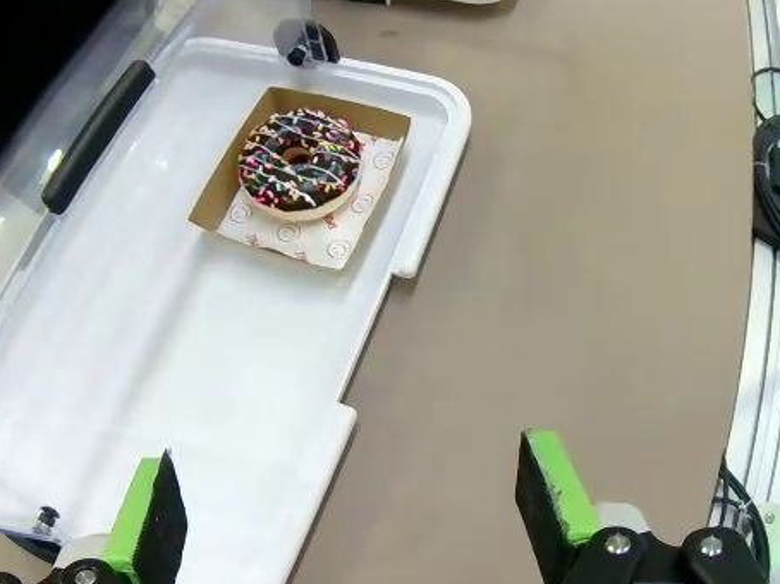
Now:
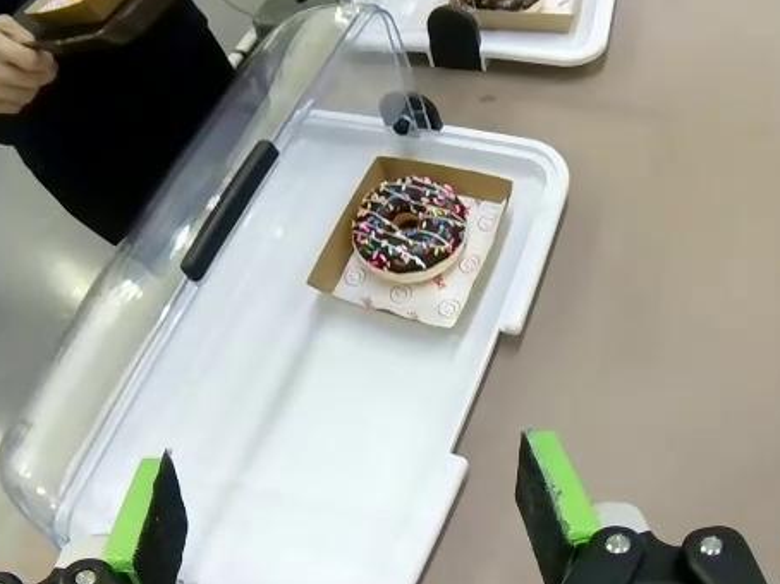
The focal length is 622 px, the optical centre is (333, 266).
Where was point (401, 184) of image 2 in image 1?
[292, 117]
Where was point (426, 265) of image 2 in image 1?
[316, 203]
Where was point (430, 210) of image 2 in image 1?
[322, 145]
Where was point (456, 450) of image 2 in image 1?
[344, 400]
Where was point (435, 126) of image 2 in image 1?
[332, 58]
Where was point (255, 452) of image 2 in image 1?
[133, 400]
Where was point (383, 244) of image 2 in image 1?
[271, 180]
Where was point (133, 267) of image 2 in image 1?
[2, 195]
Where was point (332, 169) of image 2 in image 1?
[221, 100]
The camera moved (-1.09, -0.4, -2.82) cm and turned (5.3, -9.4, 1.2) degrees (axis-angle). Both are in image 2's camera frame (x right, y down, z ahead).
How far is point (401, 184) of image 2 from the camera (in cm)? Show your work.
In image 1: (292, 117)
Lens distortion: small
Without the rotation = (292, 117) rotated by (-5.3, 9.4, -1.2) degrees = (392, 176)
Disparity in x = 392 − 401 = -9 px, too small to triangulate
Depth by eye ≈ 51.4 cm
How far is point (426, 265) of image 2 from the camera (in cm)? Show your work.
In image 1: (316, 203)
Lens distortion: small
Without the rotation = (316, 203) rotated by (-5.3, 9.4, -1.2) degrees = (418, 260)
Disparity in x = 418 − 426 = -8 px, too small to triangulate
Depth by eye ≈ 48.0 cm
